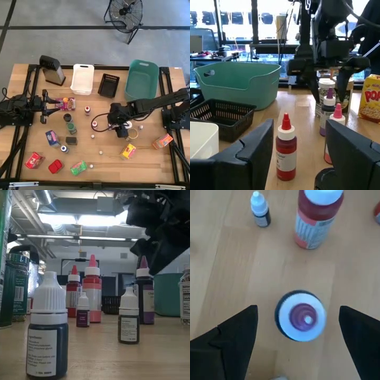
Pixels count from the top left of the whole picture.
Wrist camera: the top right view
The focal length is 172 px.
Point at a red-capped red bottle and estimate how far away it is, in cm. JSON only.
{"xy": [285, 148], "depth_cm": 26.8}
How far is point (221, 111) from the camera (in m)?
0.494
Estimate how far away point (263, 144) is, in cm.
7.7
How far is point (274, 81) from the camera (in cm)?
56.4
